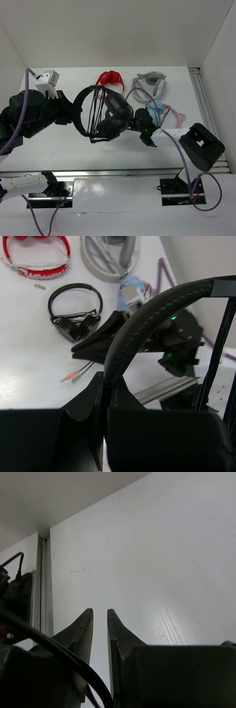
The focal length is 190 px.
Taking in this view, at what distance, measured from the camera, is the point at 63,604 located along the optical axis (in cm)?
39.9

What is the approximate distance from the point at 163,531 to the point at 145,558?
0.080m

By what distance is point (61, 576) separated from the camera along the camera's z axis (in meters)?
0.453

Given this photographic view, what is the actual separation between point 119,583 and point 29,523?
15.85 inches

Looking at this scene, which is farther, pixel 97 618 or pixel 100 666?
pixel 97 618

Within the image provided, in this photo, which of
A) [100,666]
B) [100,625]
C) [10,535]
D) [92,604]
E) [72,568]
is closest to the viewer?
[100,666]

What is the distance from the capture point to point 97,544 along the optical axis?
47.3 cm

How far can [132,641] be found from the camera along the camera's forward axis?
0.084 meters

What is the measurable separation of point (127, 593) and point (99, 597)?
58 mm

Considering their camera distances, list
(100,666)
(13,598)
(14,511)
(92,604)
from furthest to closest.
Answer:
(14,511) > (13,598) > (92,604) > (100,666)

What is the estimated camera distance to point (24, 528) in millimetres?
596

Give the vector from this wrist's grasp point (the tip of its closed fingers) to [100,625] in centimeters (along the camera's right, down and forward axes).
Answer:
(-1.7, 4.5, 18.8)

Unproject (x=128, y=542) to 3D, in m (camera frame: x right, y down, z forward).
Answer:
(0.025, -0.105, 0.435)

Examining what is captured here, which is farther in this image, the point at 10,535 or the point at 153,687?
the point at 10,535

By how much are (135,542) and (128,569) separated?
76mm

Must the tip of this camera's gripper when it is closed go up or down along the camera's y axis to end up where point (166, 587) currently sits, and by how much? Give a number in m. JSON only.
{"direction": "up", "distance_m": 0.022}

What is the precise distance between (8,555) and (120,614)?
1.567 feet

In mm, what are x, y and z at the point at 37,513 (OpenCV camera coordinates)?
(-245, -234, 570)

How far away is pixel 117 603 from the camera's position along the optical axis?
0.351 meters

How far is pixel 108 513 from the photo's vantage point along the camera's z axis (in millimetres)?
534

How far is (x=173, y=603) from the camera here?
0.312 m

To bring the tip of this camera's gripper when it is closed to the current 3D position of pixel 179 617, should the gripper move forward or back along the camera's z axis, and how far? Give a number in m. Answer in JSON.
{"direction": "forward", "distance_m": 0.148}

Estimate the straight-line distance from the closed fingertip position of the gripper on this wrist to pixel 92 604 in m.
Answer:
0.225

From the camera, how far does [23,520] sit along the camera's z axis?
576 millimetres

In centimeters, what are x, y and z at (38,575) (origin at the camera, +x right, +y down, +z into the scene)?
(-21.2, -4.0, 50.6)

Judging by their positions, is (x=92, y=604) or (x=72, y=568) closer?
(x=92, y=604)

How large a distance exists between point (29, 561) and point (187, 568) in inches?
16.63
